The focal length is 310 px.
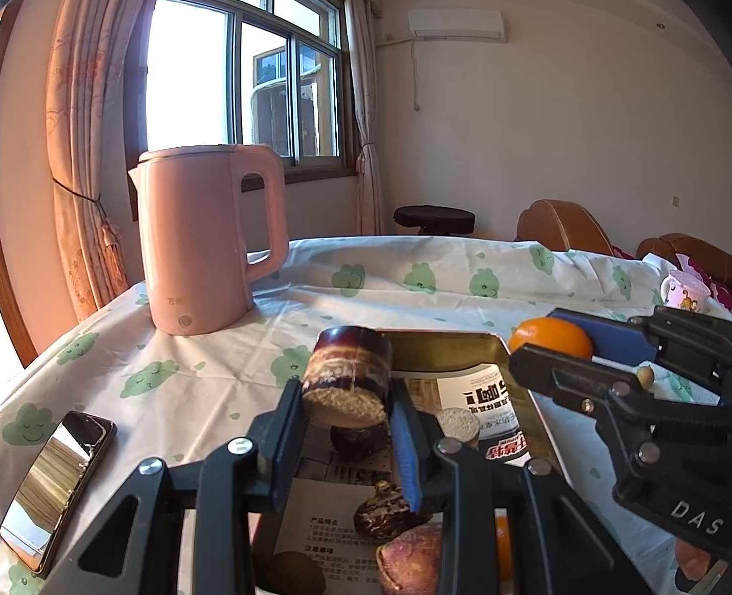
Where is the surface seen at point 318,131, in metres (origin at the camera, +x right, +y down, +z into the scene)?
(-0.319, -1.190, 1.935)

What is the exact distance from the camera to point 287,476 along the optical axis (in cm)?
7.4

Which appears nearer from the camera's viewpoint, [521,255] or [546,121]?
[521,255]

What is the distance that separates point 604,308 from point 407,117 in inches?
94.99

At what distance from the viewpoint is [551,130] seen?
1.850 metres

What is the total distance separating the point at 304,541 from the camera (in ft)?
0.399

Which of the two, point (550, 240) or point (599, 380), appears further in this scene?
point (550, 240)

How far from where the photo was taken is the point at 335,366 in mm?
105

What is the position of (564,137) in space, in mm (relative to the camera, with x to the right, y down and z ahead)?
(1619, -1300, 1831)

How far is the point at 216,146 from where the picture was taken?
10.61 inches

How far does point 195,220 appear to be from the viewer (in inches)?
11.00

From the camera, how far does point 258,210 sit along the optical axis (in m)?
1.370

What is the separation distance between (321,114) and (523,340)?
90.53 inches

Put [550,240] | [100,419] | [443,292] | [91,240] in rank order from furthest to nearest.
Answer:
[550,240] > [91,240] > [443,292] > [100,419]

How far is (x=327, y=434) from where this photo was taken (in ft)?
0.642

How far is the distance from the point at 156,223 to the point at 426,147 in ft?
8.082

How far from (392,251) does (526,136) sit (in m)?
2.342

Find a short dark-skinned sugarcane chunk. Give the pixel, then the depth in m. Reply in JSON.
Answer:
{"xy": [348, 379], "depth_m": 0.100}
